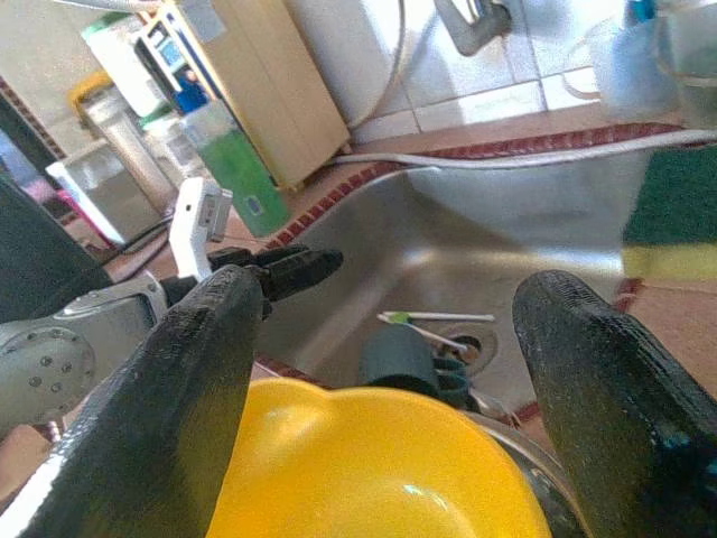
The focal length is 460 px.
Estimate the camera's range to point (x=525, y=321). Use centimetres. 9.7 centimetres
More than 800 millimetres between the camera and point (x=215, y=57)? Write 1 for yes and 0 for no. 0
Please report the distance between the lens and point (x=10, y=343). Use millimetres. 248 millimetres
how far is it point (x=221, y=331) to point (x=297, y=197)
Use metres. 0.581 metres
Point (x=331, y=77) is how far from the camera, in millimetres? 686 millimetres
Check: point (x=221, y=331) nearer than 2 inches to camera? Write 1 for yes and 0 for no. 0
